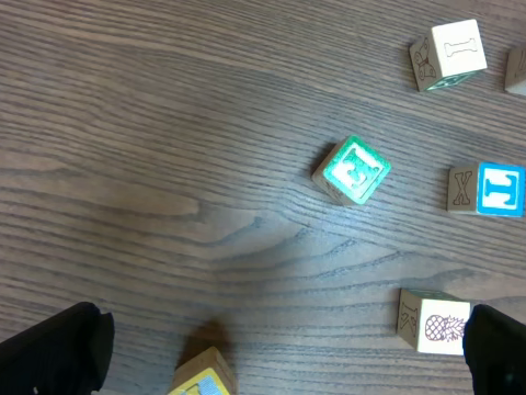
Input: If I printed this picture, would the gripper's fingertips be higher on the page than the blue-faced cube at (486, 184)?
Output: No.
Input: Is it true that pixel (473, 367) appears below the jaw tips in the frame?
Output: Yes.
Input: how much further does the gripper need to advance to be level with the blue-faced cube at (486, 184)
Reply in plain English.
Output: The blue-faced cube at (486, 184) lies ahead of the gripper tips, along the gripper axis, by 12.2 cm.
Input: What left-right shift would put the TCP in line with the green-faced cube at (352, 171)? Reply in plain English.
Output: The sideways correction needed to align the end effector with the green-faced cube at (352, 171) is 4.3 cm to the right.
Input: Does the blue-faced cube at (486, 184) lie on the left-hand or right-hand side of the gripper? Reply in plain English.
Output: To bring the tool in line with the blue-faced cube at (486, 184), nudge it right.
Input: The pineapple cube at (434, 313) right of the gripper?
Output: yes
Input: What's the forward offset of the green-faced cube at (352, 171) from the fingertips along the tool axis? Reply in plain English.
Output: Measured along the approach axis, the fingertips are short of the green-faced cube at (352, 171) by 11.7 cm.
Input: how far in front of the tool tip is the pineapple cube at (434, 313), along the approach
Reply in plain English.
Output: Looking down the gripper's axis, the fingertips are behind the pineapple cube at (434, 313) by 8.3 cm.
